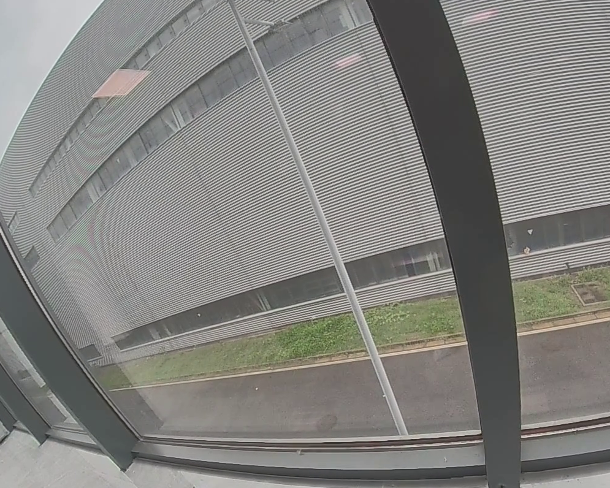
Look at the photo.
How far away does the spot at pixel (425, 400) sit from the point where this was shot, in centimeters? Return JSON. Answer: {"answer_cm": 62.9}
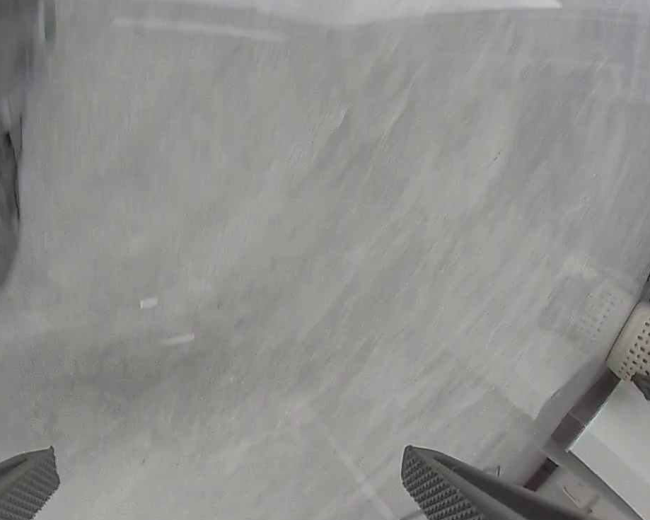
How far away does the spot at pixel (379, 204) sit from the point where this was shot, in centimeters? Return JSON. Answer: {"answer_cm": 21.2}
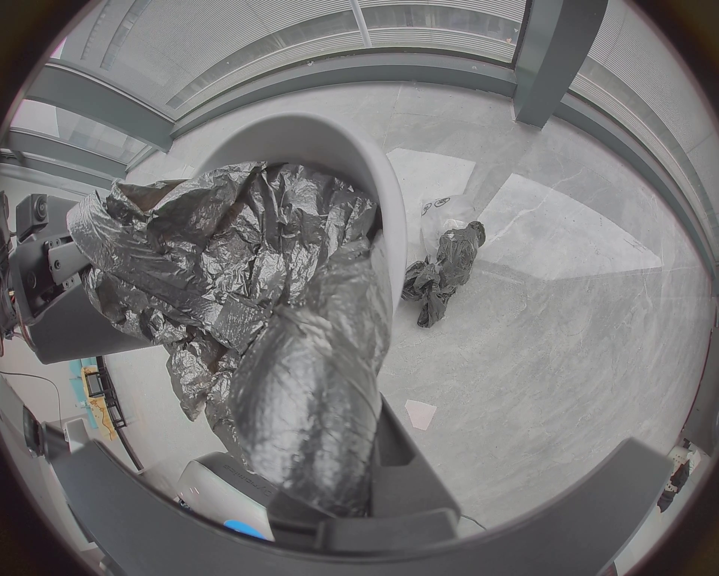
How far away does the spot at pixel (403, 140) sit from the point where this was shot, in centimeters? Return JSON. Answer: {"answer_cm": 32.6}
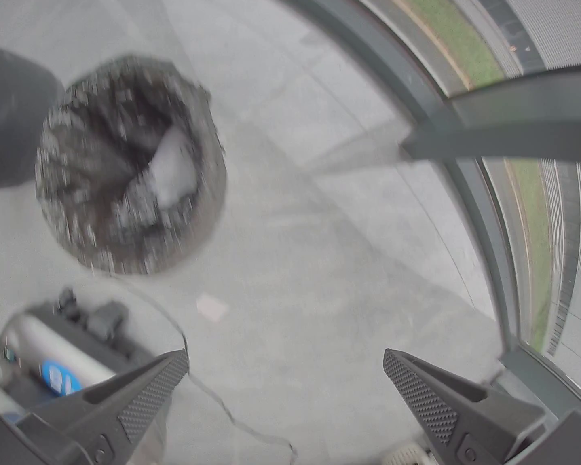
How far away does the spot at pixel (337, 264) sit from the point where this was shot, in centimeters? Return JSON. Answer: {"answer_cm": 49.5}
